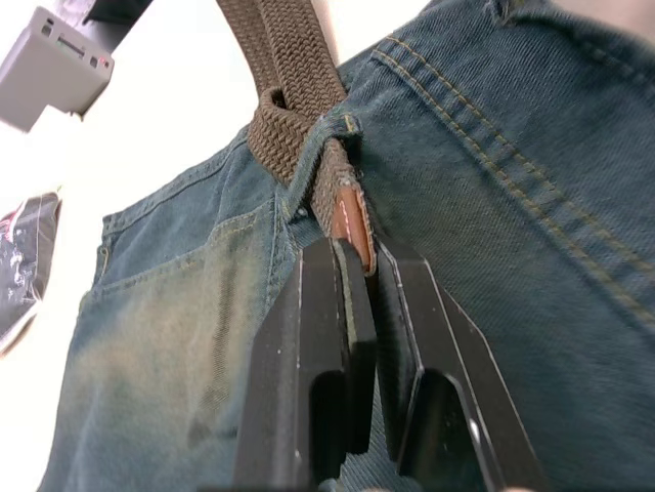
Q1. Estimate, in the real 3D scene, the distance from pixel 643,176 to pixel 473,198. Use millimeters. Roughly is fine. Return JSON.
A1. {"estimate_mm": 37}

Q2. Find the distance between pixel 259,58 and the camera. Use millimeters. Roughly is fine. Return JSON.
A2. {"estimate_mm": 198}

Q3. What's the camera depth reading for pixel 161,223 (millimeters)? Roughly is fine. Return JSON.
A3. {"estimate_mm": 240}

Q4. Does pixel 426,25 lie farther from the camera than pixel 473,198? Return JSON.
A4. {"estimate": true}

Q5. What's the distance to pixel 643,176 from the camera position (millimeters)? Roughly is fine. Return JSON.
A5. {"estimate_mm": 88}

